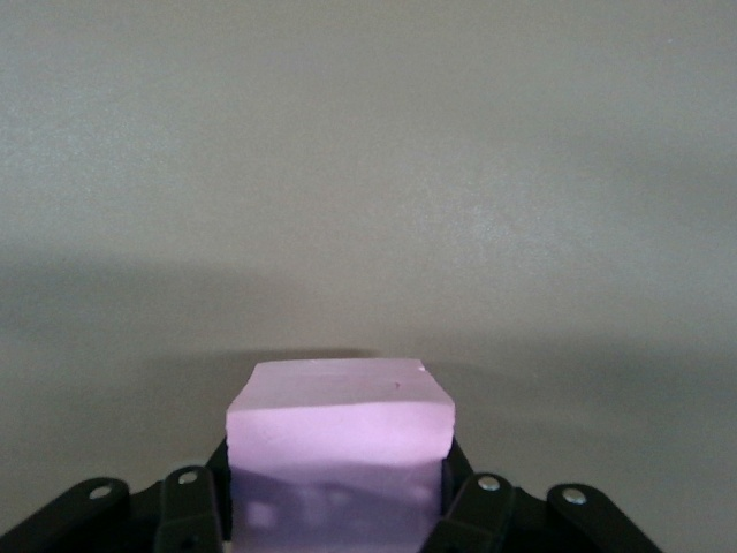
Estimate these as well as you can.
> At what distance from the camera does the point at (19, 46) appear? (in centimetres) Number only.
19
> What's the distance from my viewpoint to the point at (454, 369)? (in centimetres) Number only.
22
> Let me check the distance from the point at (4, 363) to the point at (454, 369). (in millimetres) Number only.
206
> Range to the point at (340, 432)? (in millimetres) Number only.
119
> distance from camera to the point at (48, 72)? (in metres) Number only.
0.19
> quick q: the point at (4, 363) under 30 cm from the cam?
Yes.
